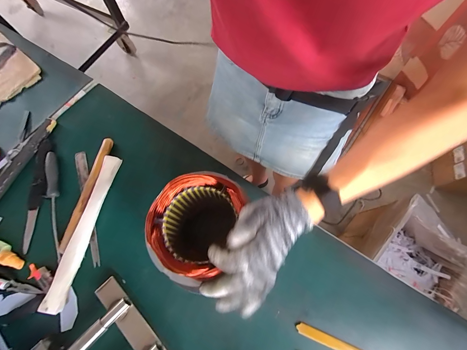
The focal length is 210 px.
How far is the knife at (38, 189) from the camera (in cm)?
45.6
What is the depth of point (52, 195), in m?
0.438
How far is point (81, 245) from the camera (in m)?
0.414
